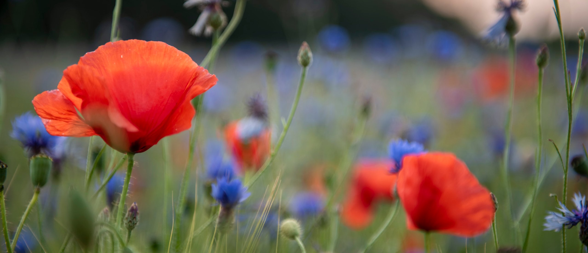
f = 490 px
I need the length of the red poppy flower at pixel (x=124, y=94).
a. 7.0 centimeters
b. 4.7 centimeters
a
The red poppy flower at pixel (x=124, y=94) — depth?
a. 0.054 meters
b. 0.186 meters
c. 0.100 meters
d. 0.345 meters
b
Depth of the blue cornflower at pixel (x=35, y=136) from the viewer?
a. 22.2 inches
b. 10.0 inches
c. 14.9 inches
b
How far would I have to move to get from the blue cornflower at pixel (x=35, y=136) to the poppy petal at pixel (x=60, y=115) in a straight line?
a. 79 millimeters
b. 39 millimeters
a
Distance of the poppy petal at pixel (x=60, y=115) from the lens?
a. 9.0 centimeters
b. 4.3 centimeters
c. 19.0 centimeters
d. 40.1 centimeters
c
